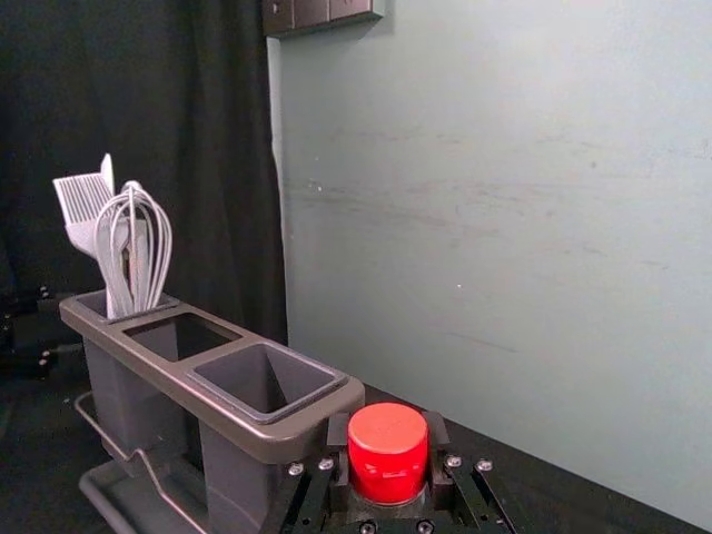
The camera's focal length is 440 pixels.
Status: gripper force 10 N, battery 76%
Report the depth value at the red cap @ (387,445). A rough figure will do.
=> 125 mm
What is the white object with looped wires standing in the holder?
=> It is a whisk.
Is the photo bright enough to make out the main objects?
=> Yes, the main objects are clearly visible, though the left side is quite dark.
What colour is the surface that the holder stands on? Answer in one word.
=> Black
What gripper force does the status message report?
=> 10 N
